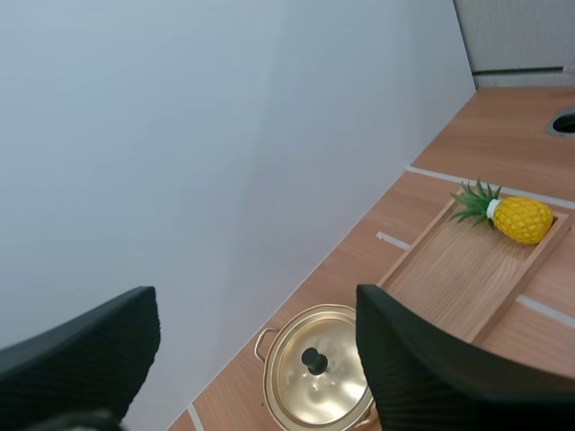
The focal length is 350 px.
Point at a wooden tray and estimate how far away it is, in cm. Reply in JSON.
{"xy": [462, 273], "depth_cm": 50.0}
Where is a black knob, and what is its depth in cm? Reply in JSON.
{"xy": [316, 363], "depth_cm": 42.6}
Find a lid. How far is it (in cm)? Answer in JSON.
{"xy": [316, 390], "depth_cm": 42.5}
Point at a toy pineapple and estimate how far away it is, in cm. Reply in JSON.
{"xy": [524, 219], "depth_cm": 44.7}
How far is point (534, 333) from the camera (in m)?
0.410
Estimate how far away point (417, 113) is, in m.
0.695
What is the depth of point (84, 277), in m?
0.449
